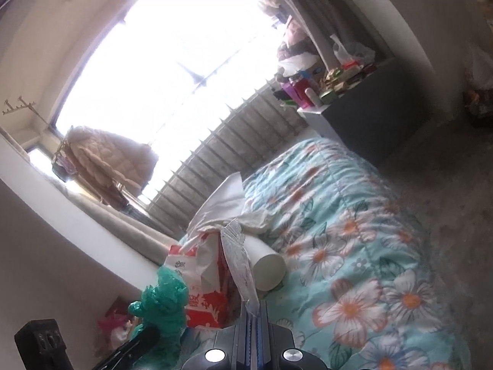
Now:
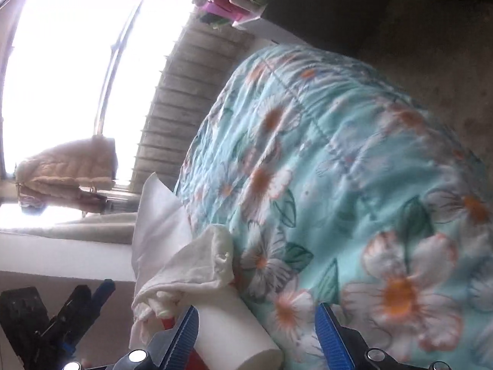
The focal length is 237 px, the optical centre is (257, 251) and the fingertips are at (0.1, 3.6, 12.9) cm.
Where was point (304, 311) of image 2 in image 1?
[305, 244]
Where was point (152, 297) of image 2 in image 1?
[219, 223]
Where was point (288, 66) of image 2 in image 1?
[329, 151]
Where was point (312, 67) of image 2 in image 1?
[340, 155]
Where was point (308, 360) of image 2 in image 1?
[303, 265]
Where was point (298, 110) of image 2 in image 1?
[326, 169]
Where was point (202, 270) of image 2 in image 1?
[253, 221]
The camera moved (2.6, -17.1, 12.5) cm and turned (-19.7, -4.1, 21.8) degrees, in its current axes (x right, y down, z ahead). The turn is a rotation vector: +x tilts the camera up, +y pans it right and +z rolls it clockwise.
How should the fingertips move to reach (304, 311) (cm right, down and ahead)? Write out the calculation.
Match in image 1: (305, 244)
Lens distortion: small
Without the rotation = (305, 244) rotated by (19.7, 4.1, -21.8) degrees = (304, 136)
Shift in y = 136 - 311 = -175 px
Pixels from centre = 136 - 251 = -115 px
Depth = (focal length * move down - pixels from centre * move ahead) / shift = (237 * (-17.1) - (-115) * 12.5) / (-175) = (-4052.7 - (-1437.5)) / (-175) = -2615.2 / (-175) = 14.9 cm
Right of the camera ~ 3.1 cm
Down from the camera ~ 3.9 cm
Offset = (right, down, depth) - fingertips = (3.1, 3.9, 14.9) - (0.1, 3.6, 12.9) = (3.0, 0.3, 2.0) cm
Would the fingertips close on that exact spot? no
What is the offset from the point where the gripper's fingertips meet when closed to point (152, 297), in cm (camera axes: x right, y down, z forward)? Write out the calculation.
Match in image 1: (219, 223)
Lens distortion: significant, but it mostly cancels in the depth
Without the rotation = (219, 223) rotated by (19.7, 4.1, -21.8) degrees = (209, 151)
Shift in y = 151 - 297 = -146 px
Pixels from centre = 151 - 251 = -100 px
Depth = (focal length * move down - pixels from centre * move ahead) / shift = (237 * (-17.1) - (-100) * 12.5) / (-146) = (-4052.7 - (-1250)) / (-146) = -2802.7 / (-146) = 19.2 cm
Right of the camera ~ -9.2 cm
Down from the camera ~ 4.1 cm
Offset = (right, down, depth) - fingertips = (-9.2, 4.1, 19.2) - (0.1, 3.6, 12.9) = (-9.3, 0.5, 6.3) cm
Would the fingertips close on that exact spot? no
